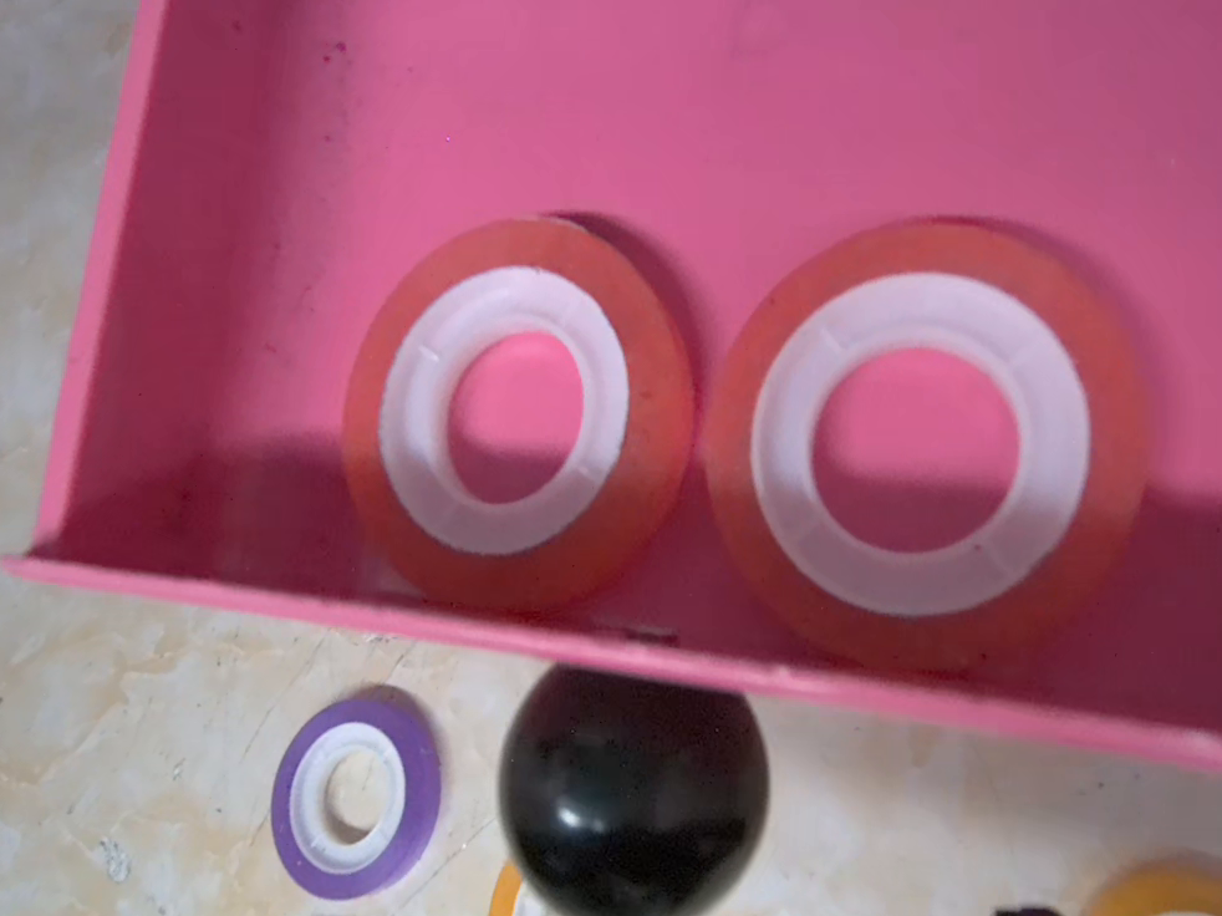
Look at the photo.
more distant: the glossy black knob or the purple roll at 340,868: purple roll
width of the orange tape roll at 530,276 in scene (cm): 5.4
